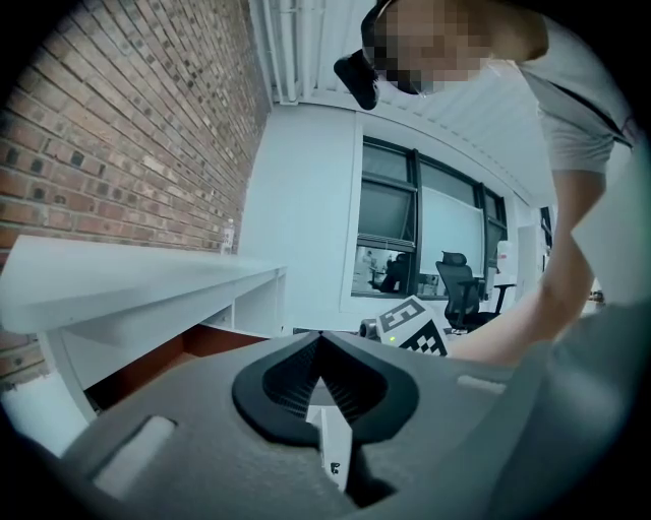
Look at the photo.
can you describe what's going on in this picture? it's a fisheye view of a bright room, seen past a gripper at the bottom, with a person in a short-sleeved top leaning in on the right. there's a brick wall and a white piece of furniture on the left, and dark-framed windows with an office chair in front of them further back. the person's face is pixelated.
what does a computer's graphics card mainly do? it handles the work of drawing images and video for the screen.
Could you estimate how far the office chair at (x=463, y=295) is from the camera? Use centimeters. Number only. 119.1
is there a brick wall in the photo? yes, on the left
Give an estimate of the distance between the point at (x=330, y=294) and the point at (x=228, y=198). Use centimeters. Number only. 125.1
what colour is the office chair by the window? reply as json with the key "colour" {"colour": "black"}
